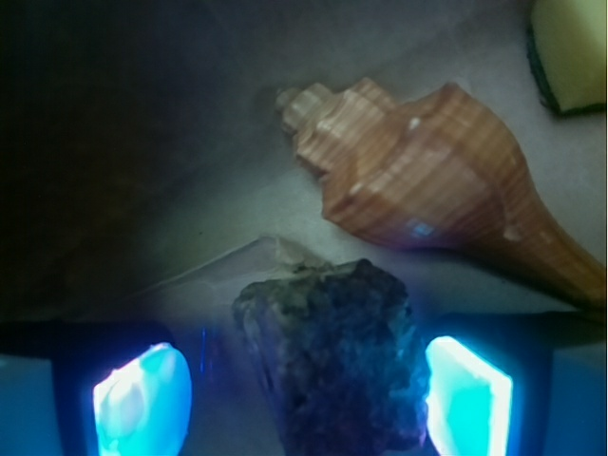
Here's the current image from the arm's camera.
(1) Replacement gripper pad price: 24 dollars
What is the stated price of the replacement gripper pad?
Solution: 24 dollars
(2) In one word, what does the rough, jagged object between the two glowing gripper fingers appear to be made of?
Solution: Stone
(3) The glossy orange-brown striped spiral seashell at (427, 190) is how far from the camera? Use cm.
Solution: 4.7 cm
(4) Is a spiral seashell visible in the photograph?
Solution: Yes, a spiral seashell is visible.
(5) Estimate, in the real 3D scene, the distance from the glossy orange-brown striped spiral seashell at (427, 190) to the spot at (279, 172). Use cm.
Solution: 3.7 cm
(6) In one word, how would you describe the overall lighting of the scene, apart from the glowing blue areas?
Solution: Dim
